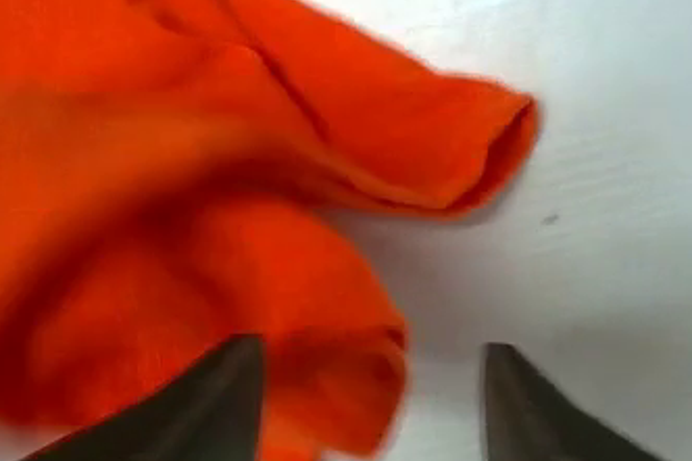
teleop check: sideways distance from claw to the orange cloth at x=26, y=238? Maybe 111 millimetres to the left.
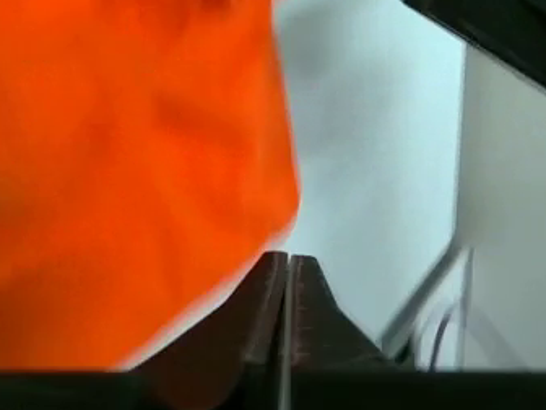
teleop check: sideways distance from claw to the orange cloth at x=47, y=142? Maybe 73 millimetres to the left.
